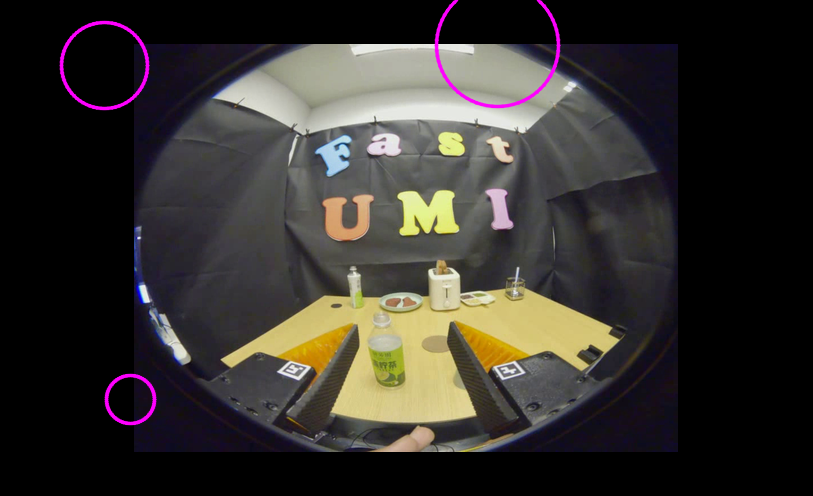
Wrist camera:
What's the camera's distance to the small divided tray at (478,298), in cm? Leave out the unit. 77.1
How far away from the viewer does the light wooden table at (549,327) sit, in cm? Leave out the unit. 38.9
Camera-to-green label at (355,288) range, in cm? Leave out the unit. 76.6
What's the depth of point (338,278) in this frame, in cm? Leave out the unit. 98.8
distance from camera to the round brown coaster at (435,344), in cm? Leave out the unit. 42.6
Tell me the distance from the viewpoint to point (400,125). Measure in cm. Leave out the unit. 101.7
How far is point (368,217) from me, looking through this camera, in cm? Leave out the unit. 102.3
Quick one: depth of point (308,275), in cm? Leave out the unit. 97.8
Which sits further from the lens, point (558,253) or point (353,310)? point (558,253)
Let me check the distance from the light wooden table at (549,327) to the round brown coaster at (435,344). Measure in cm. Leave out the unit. 38.6
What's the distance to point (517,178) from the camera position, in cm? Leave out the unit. 101.0
